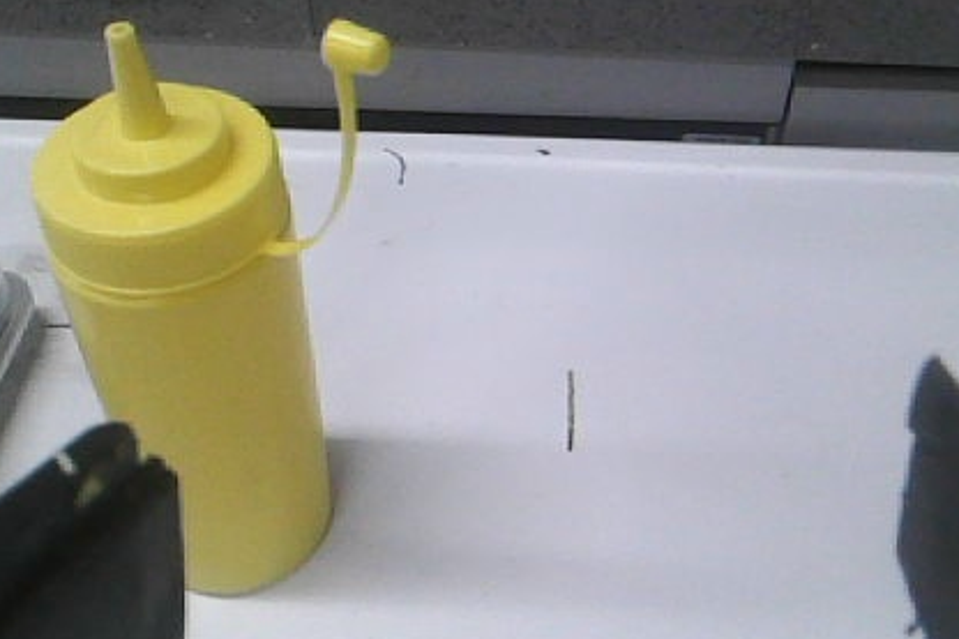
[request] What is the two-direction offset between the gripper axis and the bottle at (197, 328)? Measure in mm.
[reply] It's 84 mm to the left and 64 mm down in the gripper's frame.
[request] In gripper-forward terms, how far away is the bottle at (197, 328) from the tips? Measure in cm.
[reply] Roughly 15.9 cm ahead of the tips.
